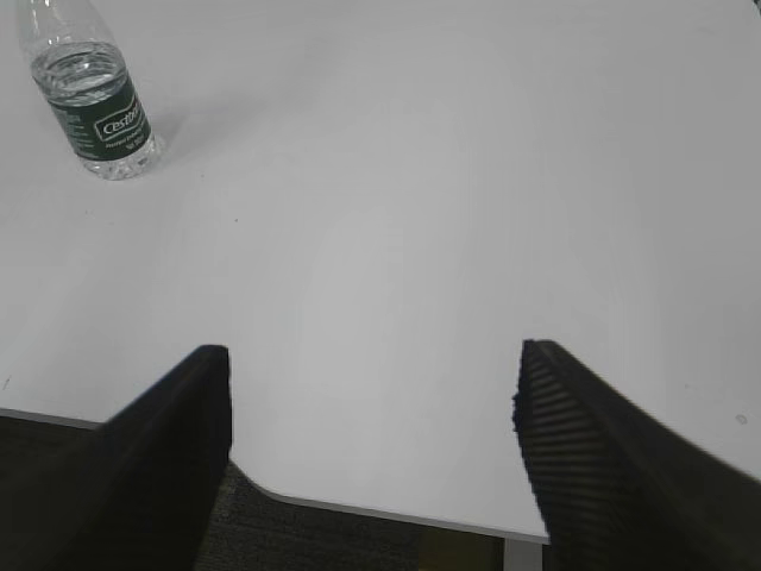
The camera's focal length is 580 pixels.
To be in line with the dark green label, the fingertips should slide 187 mm left.
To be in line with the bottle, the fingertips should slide 192 mm left.
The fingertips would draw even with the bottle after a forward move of 311 mm.
